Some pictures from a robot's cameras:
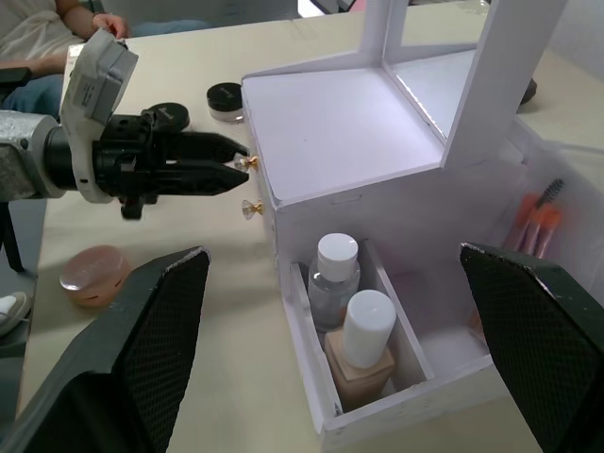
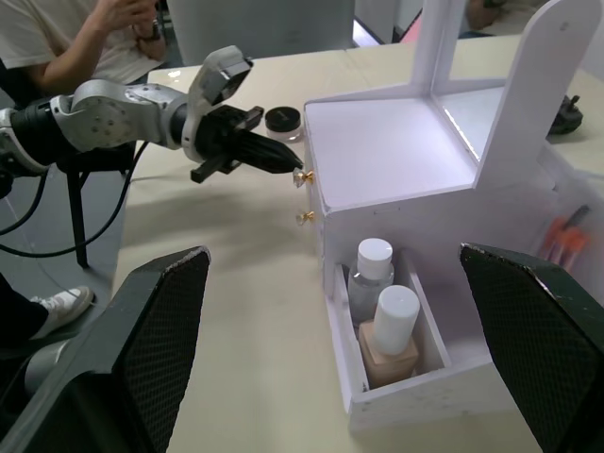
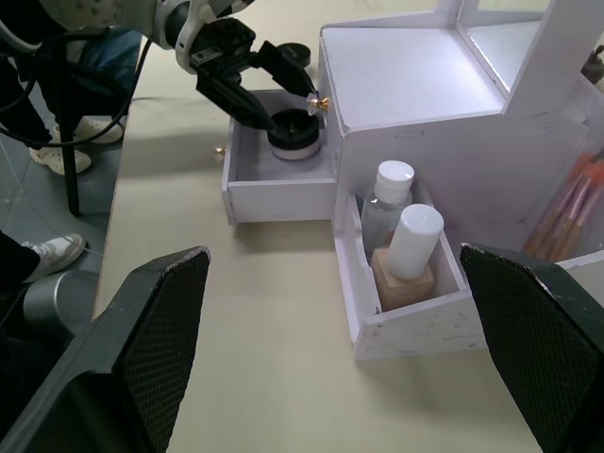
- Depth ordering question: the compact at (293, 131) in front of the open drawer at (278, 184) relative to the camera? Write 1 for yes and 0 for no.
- 0
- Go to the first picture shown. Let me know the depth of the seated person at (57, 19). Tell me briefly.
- Somewhere near 41.4 inches.
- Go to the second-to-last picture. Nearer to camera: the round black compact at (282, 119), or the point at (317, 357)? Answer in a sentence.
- Pretty sure it's the point at (317, 357).
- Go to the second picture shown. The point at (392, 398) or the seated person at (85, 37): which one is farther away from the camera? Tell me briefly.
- The seated person at (85, 37), I'd say.
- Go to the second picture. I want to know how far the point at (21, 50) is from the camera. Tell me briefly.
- Roughly 36.5 inches.
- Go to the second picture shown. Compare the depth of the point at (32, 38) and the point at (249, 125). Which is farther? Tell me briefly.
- Looks like the point at (32, 38).
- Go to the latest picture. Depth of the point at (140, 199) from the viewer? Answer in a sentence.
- I'd estimate 14.3 inches.
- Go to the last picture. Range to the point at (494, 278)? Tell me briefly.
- Estimated at 3.5 inches.
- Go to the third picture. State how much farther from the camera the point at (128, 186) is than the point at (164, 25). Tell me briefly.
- 2.0 inches.
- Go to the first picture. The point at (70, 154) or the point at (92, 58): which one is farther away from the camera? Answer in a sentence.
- The point at (70, 154) is more distant.
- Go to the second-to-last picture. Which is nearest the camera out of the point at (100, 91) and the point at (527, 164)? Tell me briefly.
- The point at (527, 164).
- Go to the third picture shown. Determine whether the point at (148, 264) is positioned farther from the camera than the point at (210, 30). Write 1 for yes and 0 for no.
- 0
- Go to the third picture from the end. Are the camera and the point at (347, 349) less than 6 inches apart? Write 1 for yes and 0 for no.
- 0
